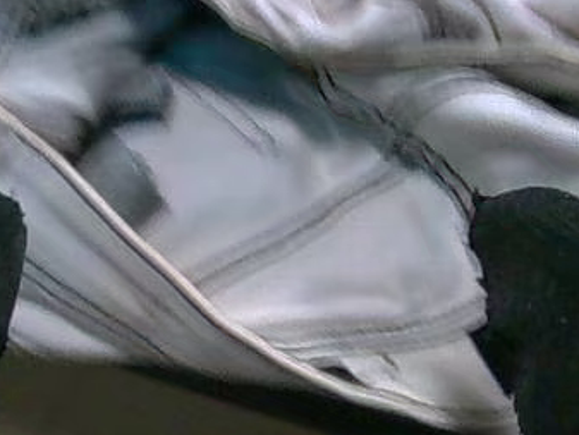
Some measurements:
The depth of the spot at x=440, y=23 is 20.1 cm.
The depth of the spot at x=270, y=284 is 19.9 cm.
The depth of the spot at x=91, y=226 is 18.0 cm.
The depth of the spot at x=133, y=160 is 21.7 cm.
